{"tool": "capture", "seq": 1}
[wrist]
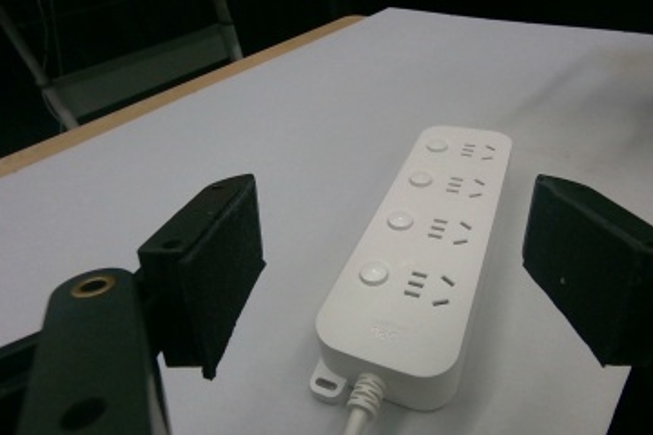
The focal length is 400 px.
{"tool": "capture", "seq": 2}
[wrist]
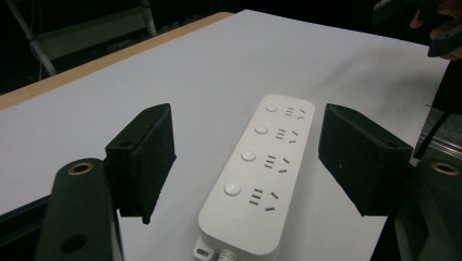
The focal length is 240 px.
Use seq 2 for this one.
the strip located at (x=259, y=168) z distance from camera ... 22.9 cm
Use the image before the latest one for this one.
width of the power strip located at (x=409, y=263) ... 6.7 cm
